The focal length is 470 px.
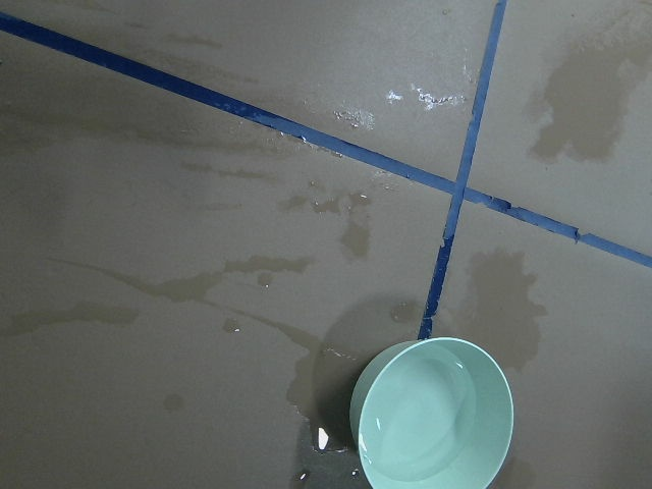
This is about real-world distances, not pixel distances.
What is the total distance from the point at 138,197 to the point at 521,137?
0.30 metres

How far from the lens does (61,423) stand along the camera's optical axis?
28.3 centimetres

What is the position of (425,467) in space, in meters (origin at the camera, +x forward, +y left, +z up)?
(0.350, -0.073, -0.162)

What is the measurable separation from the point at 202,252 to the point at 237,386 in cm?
9.3

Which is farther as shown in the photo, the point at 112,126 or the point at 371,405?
the point at 371,405

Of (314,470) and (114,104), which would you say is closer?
(114,104)

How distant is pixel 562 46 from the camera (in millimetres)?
408

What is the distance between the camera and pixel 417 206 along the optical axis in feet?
1.19

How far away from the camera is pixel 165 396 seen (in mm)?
302

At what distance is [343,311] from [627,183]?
0.30 m

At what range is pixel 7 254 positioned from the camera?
0.27 m

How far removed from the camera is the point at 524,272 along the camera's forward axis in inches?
15.51

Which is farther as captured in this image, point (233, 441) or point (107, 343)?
point (233, 441)

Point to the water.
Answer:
(433,408)

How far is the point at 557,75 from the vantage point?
1.333 ft

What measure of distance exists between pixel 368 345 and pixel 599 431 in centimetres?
24.3

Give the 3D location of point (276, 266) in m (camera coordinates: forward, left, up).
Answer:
(0.326, 0.034, -0.013)

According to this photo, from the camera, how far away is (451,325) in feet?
1.22
